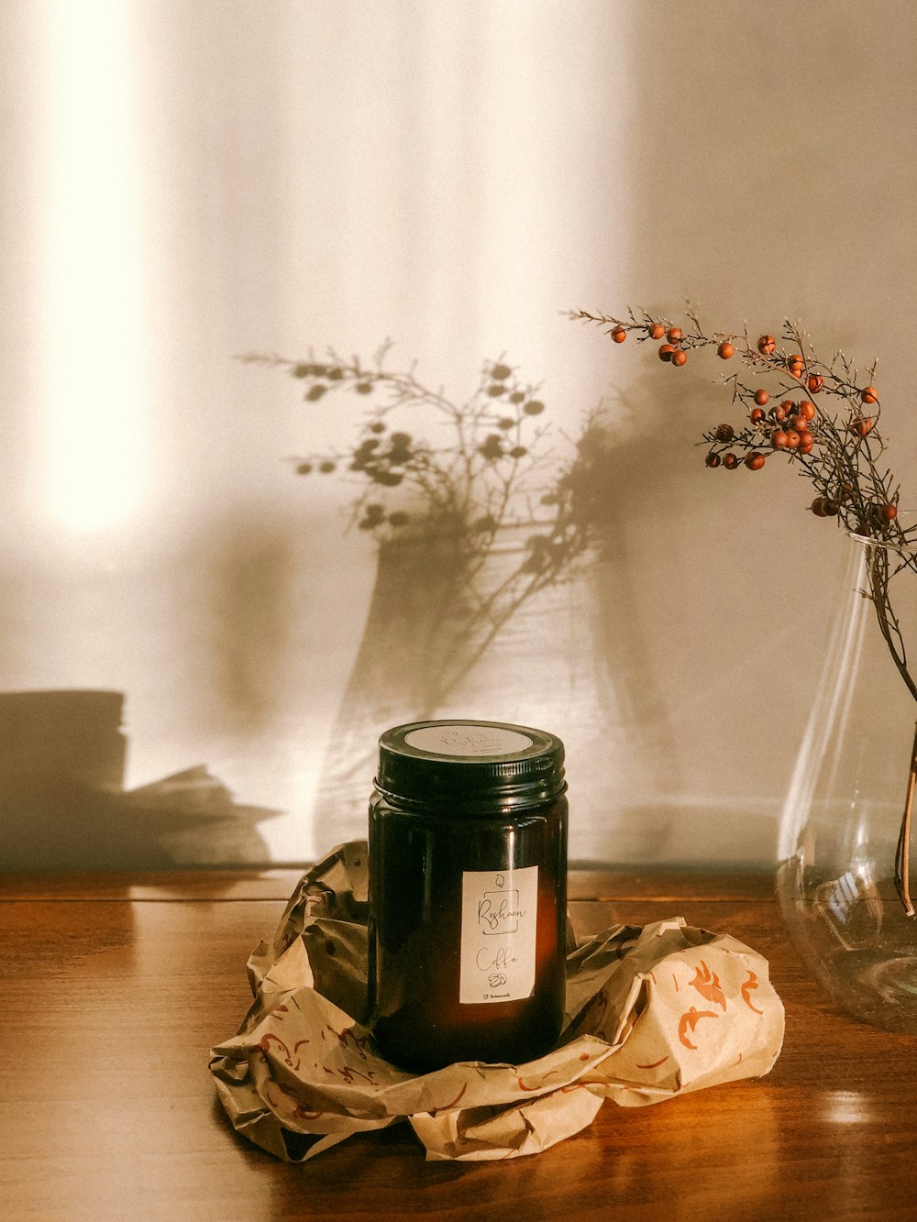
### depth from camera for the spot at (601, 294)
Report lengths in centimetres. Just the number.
85.5

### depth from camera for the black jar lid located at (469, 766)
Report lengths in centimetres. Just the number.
63.1

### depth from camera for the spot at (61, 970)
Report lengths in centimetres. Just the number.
75.3

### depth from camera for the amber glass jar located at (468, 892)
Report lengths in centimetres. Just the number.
63.4

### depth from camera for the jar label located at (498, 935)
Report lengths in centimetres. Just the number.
63.7

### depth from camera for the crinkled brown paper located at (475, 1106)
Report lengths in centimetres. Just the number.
61.3

